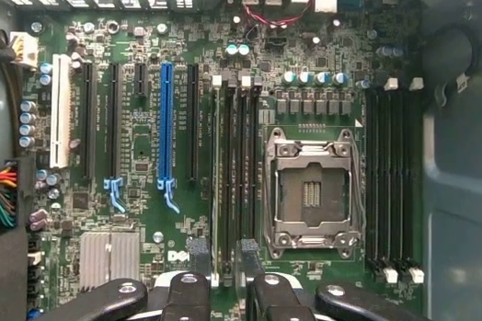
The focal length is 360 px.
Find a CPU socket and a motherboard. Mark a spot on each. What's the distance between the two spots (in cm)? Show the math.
CPU socket: pixel (311, 200), depth ≈ 28.8 cm
Motherboard: pixel (217, 127), depth ≈ 27.9 cm
Difference across the image ≈ 9.6 cm
Depth difference = 28.8 − 27.9 = 0.9 cm
Total distance = √(difference across the image² + depth difference²) = √(9.6² + 0.9²) = 9.6 cm
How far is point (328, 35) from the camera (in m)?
0.30
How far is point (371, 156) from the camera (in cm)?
28.9
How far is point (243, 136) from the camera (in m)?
0.29
